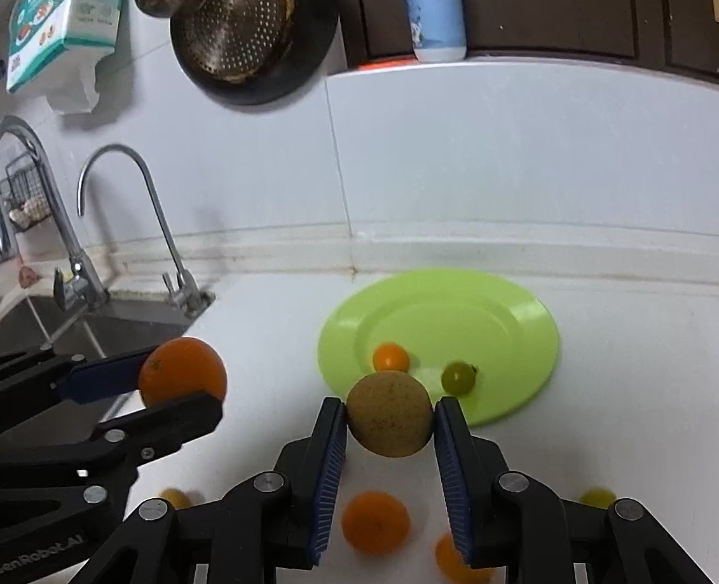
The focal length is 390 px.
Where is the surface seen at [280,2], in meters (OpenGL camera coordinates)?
(-0.087, 0.294, -0.314)

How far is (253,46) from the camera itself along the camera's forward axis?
35.1 centimetres

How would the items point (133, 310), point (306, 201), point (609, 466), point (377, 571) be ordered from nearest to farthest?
point (377, 571)
point (609, 466)
point (306, 201)
point (133, 310)

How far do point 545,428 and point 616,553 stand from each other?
0.24 m

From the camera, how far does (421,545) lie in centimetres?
20.3

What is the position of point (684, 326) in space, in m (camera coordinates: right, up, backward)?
(0.341, -0.034, -0.307)

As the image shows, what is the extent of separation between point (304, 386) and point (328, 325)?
6.8 centimetres

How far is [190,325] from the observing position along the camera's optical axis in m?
0.49

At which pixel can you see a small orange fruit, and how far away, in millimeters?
(390,356), 315 millimeters

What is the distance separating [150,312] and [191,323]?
113 millimetres

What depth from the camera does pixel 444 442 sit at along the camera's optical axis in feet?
0.31

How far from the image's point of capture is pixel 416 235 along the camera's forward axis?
47.0 cm

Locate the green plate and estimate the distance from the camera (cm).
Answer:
(486, 311), 38.1 cm

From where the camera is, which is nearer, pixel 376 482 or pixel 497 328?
pixel 376 482

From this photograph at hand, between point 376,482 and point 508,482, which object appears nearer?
point 508,482

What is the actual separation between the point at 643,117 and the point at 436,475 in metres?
0.41

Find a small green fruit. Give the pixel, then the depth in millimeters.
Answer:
[459,375], 289 millimeters

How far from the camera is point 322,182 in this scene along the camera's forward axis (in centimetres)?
46.9

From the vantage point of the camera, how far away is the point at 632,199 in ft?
1.17

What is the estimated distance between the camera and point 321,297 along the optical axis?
46.8cm

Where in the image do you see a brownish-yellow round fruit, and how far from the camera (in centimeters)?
[388,414], 10.7 centimeters
